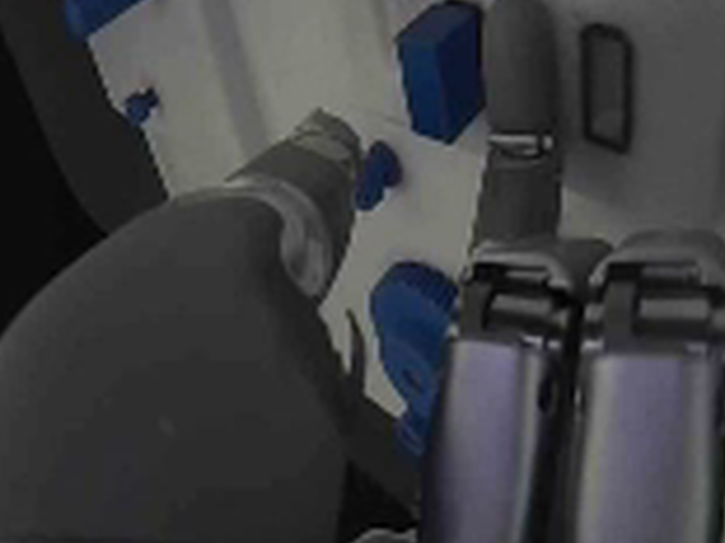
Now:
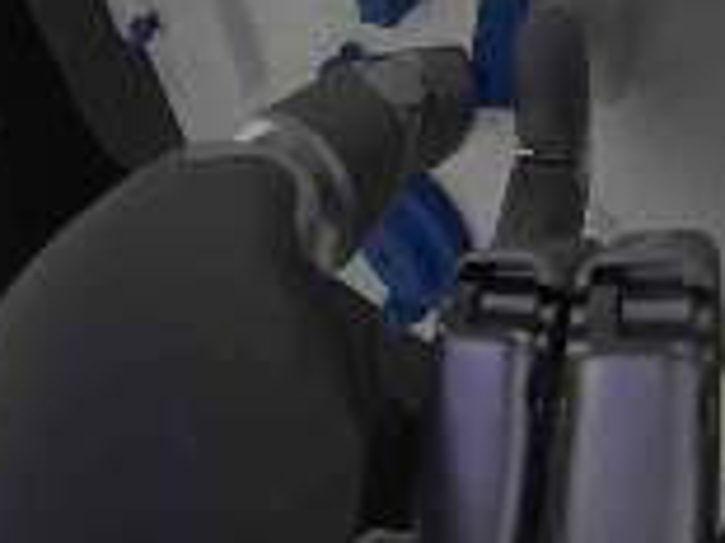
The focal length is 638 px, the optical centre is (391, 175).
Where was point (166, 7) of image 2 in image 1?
[167, 85]
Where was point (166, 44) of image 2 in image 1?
[164, 124]
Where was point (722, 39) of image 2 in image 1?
out of view
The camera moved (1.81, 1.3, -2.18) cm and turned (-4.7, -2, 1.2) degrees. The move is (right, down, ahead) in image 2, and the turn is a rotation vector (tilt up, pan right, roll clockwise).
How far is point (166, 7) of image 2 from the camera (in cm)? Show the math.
In image 1: (167, 85)
Lens distortion: too large to triangulate
Depth by eye ≈ 29.4 cm
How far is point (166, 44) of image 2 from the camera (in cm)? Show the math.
In image 1: (164, 124)
Lens distortion: too large to triangulate
Depth by eye ≈ 31.6 cm
